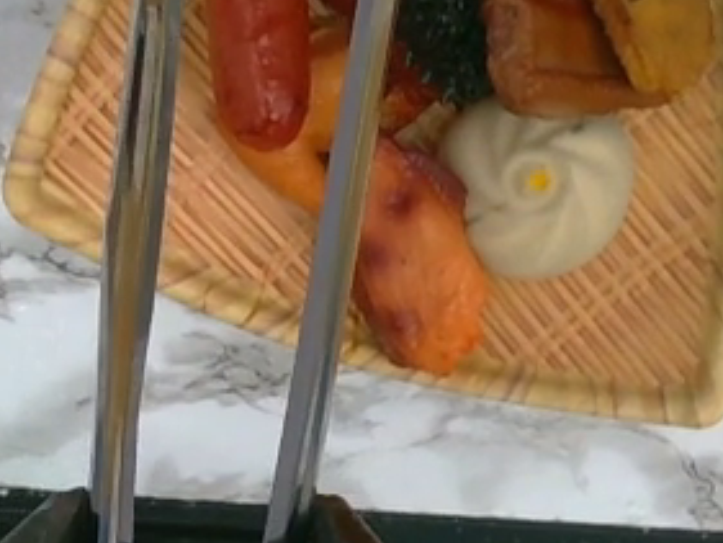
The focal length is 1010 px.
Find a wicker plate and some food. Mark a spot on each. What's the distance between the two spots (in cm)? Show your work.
Wicker plate: at (634, 333), depth: about 31.7 cm
Food: at (549, 184), depth: about 28.8 cm
Difference in the image plane: about 5.4 cm
Depth difference = 31.7 - 28.8 = 2.9 cm
Straight-line distance = sqrt(difference in the image plane^2 + depth difference^2) = sqrt(5.4^2 + 2.9^2) = 6.1 cm
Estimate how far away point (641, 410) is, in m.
0.309
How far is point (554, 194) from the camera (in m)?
0.289
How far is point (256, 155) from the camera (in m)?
0.301
